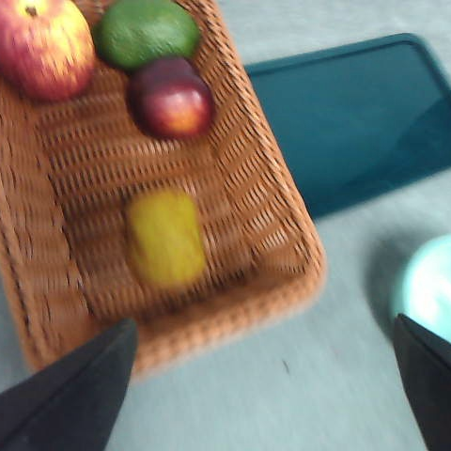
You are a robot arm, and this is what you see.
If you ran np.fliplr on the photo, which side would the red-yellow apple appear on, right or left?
right

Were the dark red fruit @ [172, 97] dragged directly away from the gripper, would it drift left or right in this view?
left

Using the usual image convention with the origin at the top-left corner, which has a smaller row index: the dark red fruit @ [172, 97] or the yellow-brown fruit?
the dark red fruit

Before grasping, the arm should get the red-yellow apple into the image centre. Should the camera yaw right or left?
left

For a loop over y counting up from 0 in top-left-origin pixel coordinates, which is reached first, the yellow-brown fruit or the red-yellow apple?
the red-yellow apple

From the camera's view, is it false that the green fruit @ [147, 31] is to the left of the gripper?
no

